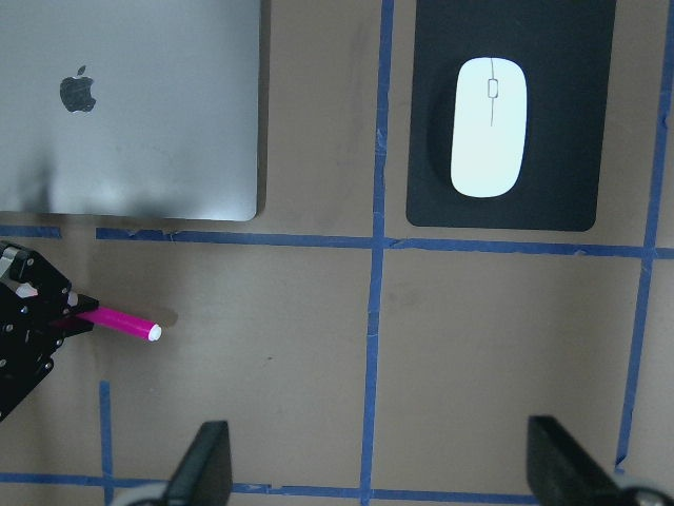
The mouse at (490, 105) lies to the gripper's right.
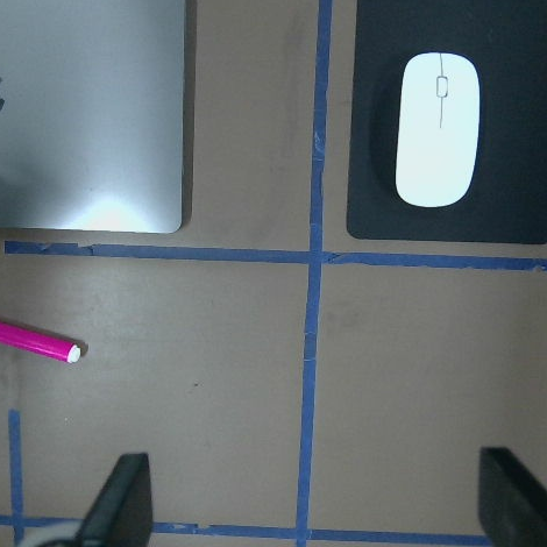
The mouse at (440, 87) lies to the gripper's right.
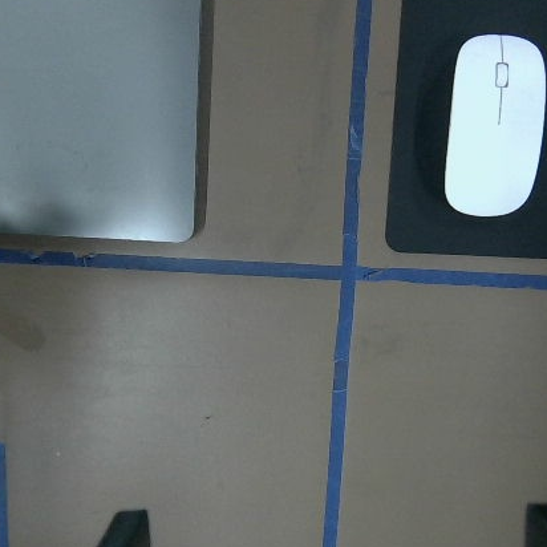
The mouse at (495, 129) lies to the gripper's right.
